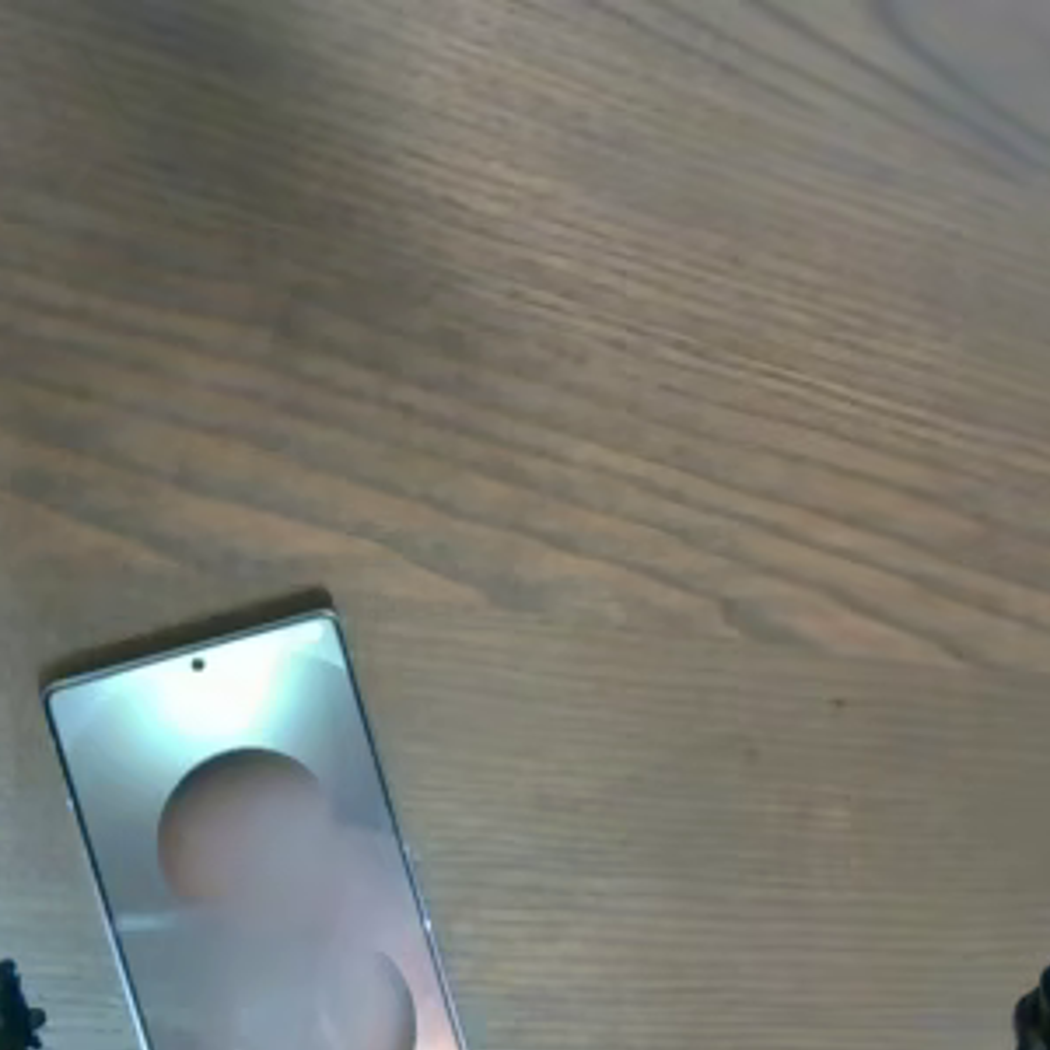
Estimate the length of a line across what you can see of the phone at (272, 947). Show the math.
Actual span ~ 7.5 cm
Edges: (129, 989), (422, 904)
Span in pixels = sqrt((422 - 129)**2 + (989 - 904)**2) = 305 px
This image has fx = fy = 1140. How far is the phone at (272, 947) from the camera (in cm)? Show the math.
Depth = focal length * actual span / span in pixels = 1140 * 7.5 / 305 = 28.0 cm
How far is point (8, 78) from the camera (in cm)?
28.9
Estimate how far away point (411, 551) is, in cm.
32.2
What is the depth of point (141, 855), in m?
0.278
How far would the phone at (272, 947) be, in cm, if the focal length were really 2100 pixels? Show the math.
Depth = focal length * actual span / span in pixels = 2100 * 7.5 / 305 = 51.6 cm
